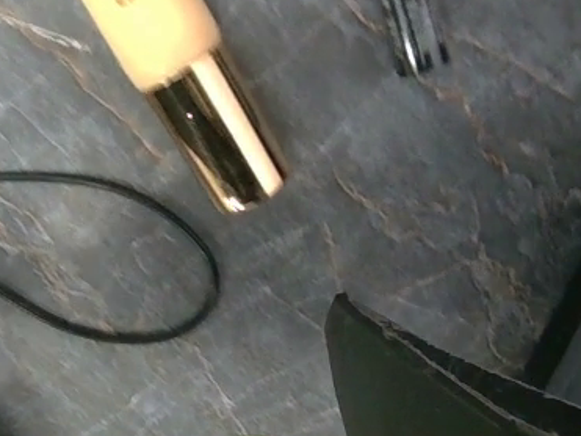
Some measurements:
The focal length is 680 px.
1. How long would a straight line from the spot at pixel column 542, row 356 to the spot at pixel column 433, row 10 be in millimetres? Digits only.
80
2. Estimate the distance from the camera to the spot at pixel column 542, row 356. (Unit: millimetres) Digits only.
162
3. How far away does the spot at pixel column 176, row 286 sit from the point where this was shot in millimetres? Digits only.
154
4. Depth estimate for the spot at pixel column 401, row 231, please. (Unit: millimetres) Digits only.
155
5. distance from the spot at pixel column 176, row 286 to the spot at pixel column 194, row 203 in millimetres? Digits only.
21
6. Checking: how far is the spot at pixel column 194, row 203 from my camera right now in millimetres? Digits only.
147
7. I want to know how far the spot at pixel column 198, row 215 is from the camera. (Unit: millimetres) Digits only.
148
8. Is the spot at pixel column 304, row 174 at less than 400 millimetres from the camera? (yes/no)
yes
